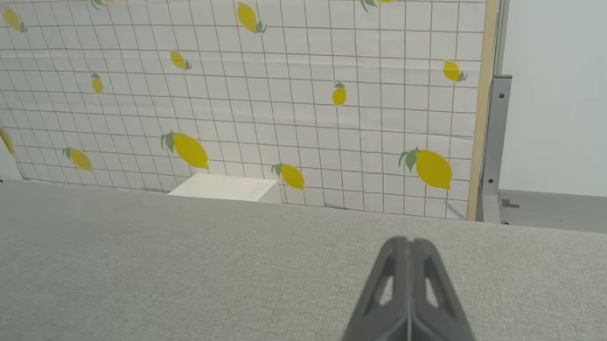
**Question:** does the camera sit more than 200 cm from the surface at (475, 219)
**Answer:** no

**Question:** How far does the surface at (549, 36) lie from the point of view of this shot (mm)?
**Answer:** 841 mm

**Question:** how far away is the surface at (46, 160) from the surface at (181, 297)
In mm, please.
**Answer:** 1148 mm

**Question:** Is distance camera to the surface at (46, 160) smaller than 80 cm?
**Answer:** no

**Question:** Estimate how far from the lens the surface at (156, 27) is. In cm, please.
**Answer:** 101.9 cm

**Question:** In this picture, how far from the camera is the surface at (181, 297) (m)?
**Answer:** 0.355 m

